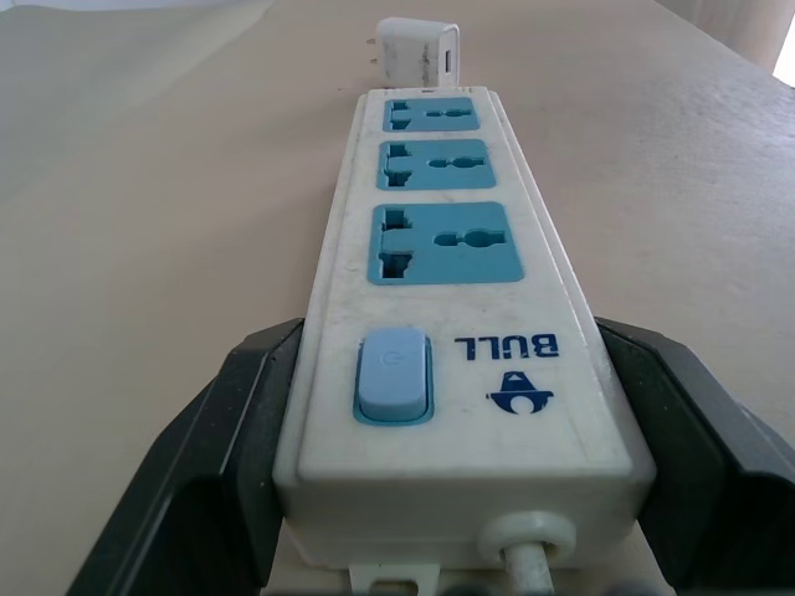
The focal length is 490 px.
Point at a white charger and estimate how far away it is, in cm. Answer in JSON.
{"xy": [417, 50], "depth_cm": 27.4}
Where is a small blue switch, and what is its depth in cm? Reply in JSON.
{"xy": [393, 381], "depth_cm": 7.7}
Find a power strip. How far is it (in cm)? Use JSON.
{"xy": [460, 428], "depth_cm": 7.3}
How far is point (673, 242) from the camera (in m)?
0.17
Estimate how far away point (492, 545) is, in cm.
7.5
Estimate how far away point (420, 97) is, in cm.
18.8
